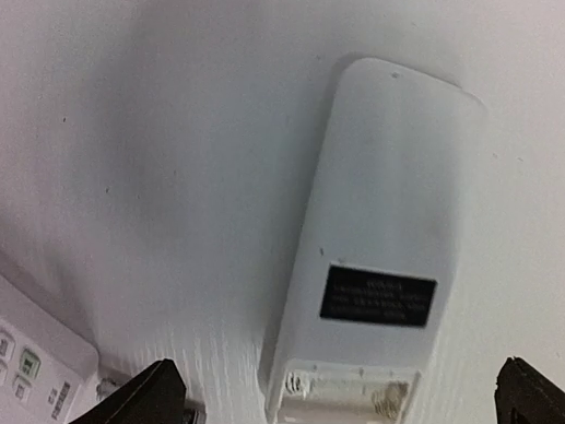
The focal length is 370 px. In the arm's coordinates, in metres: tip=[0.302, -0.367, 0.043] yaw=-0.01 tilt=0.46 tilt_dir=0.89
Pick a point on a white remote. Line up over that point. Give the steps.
White remote: at (381, 258)
Going straight down, the gripper lands at: (319, 355)
Error right in the picture: about 0.021 m
Error up in the picture: about 0.032 m
Picture right, in the arm's axes = (cos(yaw), sin(yaw)) = (cos(-0.01), sin(-0.01)) = (1.000, -0.010)
Picture up, in the arm's axes = (-sin(yaw), cos(yaw)) = (0.010, 1.000)
Move = error right * picture right + error up * picture up = 0.021 * (1.000, -0.010) + 0.032 * (0.010, 1.000) = (0.021, 0.032) m
New position = tip + move = (0.302, -0.367) + (0.021, 0.032) = (0.323, -0.335) m
Length of the move = sqrt(0.021^2 + 0.032^2) = 0.038 m
Already lined up (within 0.02 m)? 0.038 >= 0.02, so no
